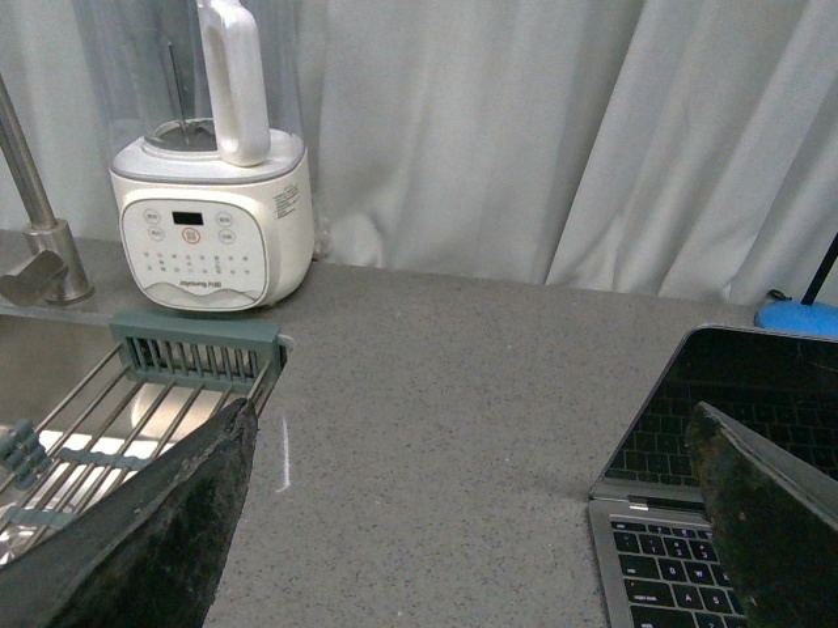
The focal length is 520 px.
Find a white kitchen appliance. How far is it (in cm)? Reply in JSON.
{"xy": [214, 192], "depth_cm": 52.6}
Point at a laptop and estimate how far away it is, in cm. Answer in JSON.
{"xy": [769, 380], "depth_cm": 30.5}
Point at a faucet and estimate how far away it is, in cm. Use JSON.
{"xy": [50, 275], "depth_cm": 58.0}
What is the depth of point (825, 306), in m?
0.68
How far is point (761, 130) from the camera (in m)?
0.58
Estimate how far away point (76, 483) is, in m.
0.49
